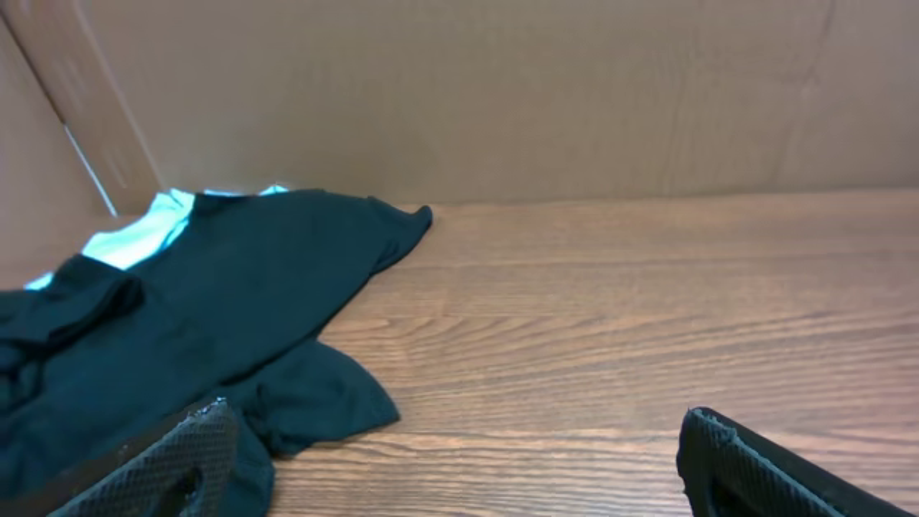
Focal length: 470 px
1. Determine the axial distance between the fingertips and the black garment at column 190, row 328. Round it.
Roughly 23 cm.
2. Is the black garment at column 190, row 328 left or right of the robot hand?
Left, as far as I can tell.
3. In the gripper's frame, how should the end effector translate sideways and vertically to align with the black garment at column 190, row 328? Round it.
Shift 21 cm to the left and 13 cm down.
